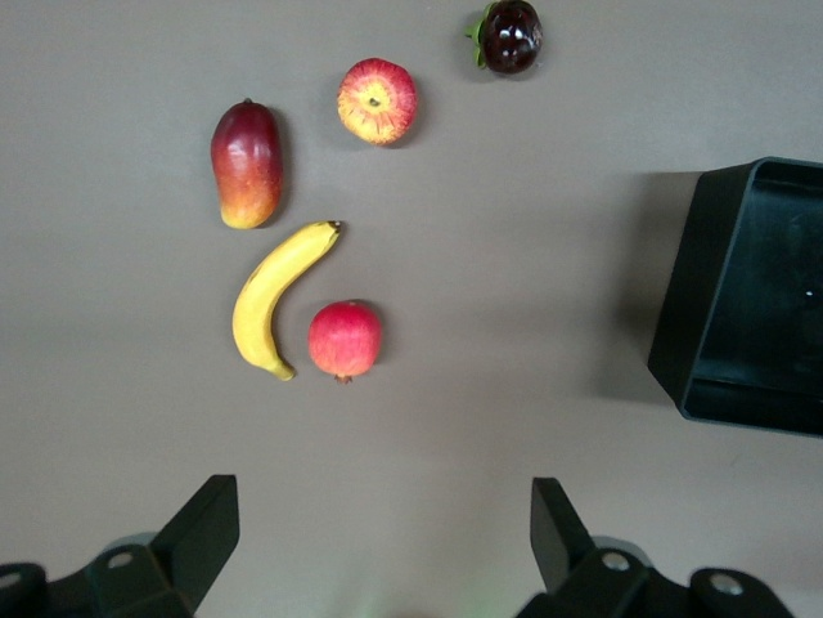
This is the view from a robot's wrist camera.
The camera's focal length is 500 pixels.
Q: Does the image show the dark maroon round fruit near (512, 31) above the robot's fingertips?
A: Yes
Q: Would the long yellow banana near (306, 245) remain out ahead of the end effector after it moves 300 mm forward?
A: Yes
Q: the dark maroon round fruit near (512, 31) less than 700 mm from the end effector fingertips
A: Yes
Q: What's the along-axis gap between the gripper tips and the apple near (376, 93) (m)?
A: 0.30
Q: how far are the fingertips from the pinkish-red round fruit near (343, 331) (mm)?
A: 345
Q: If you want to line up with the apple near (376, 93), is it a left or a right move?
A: left
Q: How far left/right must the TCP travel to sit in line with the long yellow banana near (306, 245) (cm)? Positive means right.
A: -10
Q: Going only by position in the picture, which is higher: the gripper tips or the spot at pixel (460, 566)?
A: The gripper tips
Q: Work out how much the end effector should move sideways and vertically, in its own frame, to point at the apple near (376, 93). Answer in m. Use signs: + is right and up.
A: [-0.03, 0.23]
